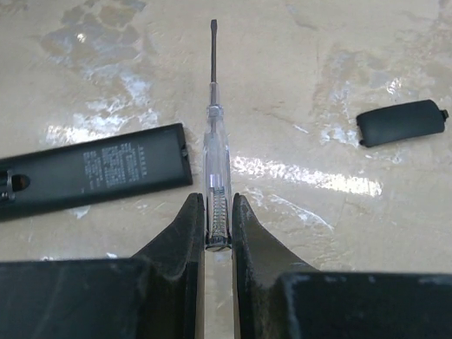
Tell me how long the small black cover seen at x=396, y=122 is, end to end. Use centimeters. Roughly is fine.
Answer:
6
